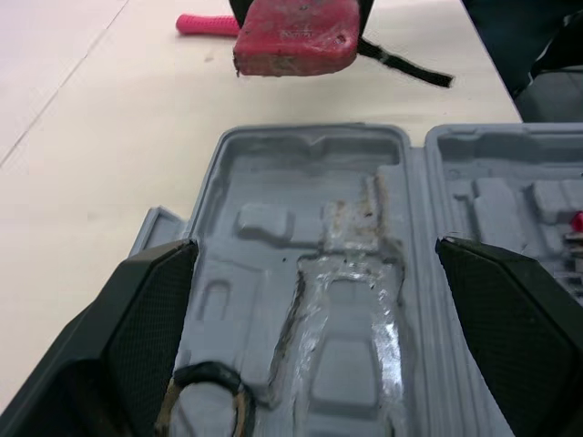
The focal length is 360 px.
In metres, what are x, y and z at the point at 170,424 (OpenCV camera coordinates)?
(-0.048, 0.085, 0.148)

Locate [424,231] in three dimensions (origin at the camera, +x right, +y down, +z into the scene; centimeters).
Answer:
(7.3, 0.6, 18.6)

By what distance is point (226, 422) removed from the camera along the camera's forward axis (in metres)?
0.15

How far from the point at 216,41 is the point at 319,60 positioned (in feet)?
0.87

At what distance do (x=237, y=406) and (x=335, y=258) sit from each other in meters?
0.08

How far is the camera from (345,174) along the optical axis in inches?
8.79

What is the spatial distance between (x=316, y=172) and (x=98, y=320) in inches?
7.19

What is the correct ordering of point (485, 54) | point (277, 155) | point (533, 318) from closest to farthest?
point (533, 318)
point (277, 155)
point (485, 54)

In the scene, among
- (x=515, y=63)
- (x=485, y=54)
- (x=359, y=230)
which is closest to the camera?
(x=359, y=230)

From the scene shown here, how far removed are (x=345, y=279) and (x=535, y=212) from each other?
106 mm

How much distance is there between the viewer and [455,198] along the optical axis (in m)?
0.19

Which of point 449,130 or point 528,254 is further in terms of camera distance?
point 449,130

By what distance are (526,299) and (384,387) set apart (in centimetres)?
9.8

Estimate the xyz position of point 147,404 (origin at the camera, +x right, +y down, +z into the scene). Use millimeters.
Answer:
(-26, 35, 68)

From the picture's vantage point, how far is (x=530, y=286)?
0.07 meters

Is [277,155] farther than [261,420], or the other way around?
[277,155]

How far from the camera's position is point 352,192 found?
21.4 centimetres

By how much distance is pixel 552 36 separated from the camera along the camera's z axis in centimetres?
80.1

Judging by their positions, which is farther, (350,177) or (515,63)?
(515,63)

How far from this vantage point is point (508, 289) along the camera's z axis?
7.0cm

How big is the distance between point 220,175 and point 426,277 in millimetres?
137

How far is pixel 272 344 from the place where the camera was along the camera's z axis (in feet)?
0.54

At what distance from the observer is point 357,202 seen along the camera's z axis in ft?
0.68
